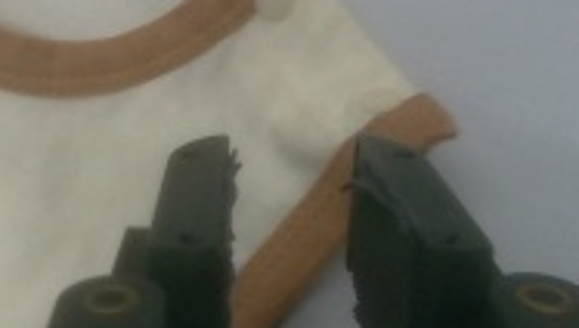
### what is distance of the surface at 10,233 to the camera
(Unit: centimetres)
About 14.0 cm.

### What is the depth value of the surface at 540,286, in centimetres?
About 7.4 cm.

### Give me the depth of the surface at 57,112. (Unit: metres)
About 0.152 m.

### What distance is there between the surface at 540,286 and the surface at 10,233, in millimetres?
About 108 mm.

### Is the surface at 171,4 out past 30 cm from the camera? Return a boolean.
False

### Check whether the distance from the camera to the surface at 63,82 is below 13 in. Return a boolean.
True

